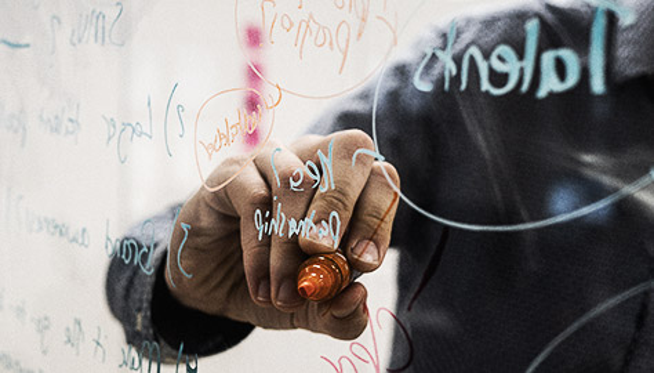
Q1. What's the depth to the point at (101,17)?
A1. The depth is 26.4 inches.

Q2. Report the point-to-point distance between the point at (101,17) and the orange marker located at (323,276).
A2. Roughly 11.0 inches in a straight line.

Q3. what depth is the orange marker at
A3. Estimated at 19.6 inches.

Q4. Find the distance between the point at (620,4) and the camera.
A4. Depth: 16.8 inches.

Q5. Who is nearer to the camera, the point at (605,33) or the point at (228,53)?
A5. The point at (605,33).

